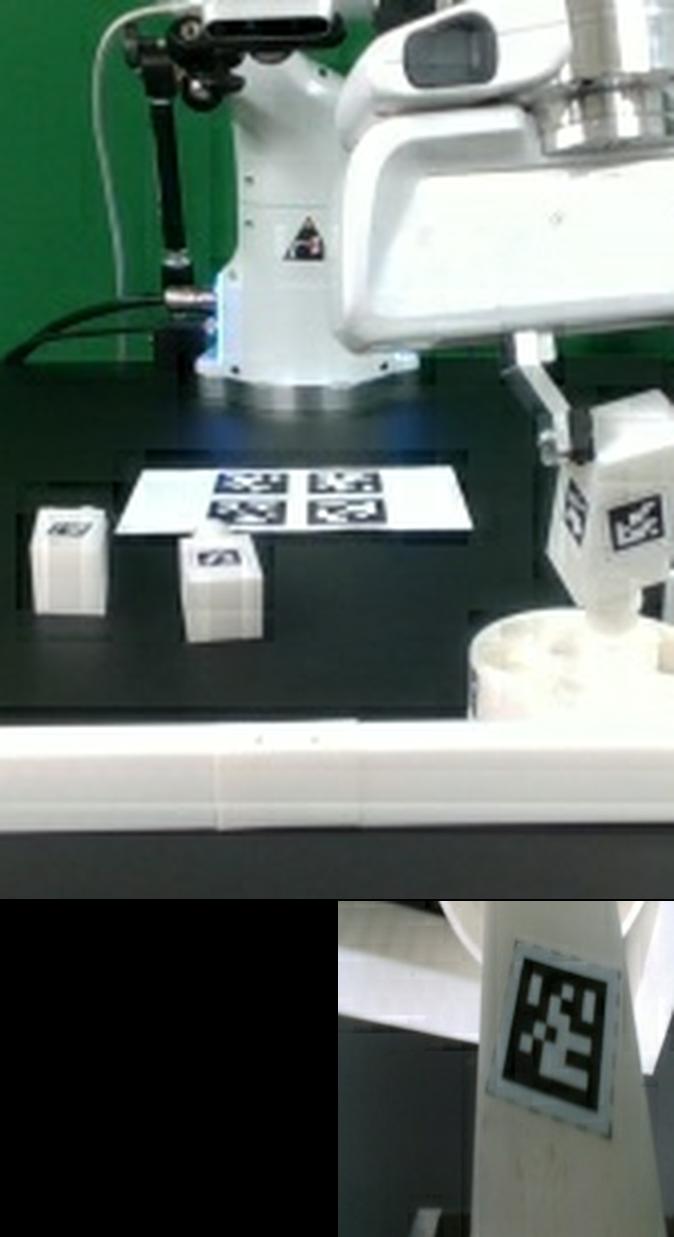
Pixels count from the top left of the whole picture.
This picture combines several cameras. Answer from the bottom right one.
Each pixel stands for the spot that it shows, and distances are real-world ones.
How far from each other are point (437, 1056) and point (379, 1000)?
0.180 feet

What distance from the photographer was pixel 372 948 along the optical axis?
0.164 m

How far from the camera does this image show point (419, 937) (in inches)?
6.71

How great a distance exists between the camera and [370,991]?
0.168 m

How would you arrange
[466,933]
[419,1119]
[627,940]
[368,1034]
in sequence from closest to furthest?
[466,933] < [627,940] < [368,1034] < [419,1119]

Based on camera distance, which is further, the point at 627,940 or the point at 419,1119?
the point at 419,1119

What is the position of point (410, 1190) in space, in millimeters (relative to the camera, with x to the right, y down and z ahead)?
(-68, 50, 266)

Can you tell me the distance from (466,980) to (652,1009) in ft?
0.298

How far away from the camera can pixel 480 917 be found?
167 millimetres

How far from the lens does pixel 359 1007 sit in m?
0.171

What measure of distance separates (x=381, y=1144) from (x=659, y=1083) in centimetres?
18.7

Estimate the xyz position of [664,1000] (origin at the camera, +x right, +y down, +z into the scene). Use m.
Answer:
(0.077, -0.019, 0.167)

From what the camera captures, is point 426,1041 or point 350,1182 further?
point 350,1182

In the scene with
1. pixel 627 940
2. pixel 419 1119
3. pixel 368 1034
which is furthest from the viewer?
pixel 419 1119

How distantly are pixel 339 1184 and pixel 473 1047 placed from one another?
0.120 m

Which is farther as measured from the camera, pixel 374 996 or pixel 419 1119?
pixel 419 1119

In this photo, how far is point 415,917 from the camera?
17.7 centimetres

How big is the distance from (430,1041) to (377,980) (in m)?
0.054

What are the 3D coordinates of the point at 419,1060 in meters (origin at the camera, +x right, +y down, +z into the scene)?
(-0.052, -0.003, 0.221)

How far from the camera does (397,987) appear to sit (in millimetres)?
166

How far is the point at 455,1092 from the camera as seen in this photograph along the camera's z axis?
0.756 ft

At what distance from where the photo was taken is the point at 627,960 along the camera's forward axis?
177 mm

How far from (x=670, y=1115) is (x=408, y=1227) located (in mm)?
199
